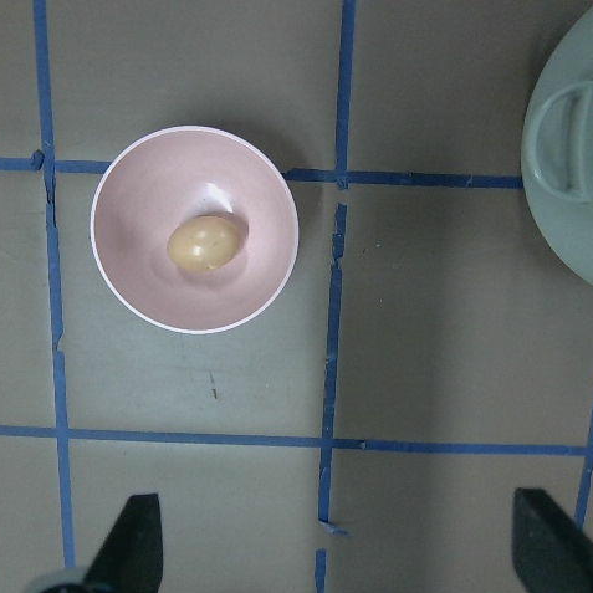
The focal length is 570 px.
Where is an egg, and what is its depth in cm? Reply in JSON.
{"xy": [205, 243], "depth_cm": 41.9}
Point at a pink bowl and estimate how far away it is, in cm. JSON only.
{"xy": [183, 173], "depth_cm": 43.4}
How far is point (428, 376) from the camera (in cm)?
48.5
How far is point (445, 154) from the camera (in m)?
0.437
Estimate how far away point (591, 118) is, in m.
0.330
